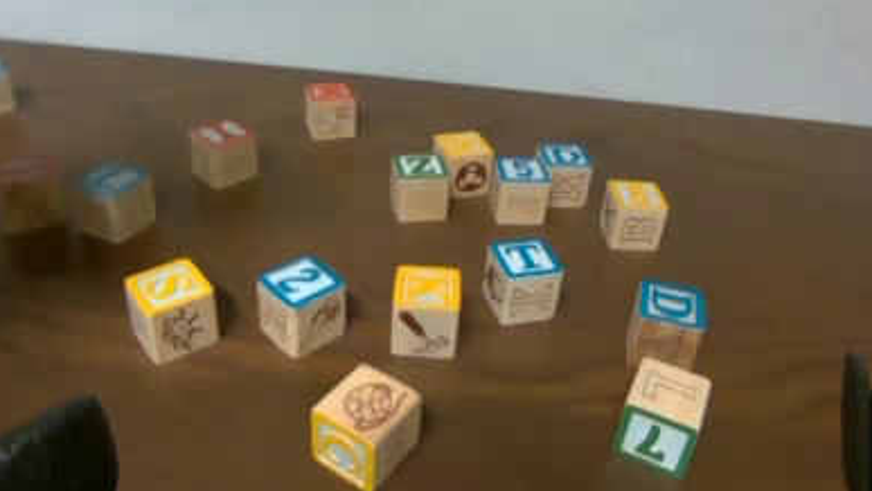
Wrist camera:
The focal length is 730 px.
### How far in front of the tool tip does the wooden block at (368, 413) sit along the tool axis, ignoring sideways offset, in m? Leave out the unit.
0.141

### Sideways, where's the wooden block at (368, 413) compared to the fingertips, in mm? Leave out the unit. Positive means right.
-40

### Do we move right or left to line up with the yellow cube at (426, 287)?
left

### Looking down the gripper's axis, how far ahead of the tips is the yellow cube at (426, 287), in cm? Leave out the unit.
21.6

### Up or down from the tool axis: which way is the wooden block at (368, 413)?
down

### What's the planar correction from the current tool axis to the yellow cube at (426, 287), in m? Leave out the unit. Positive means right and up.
(-0.023, -0.106)

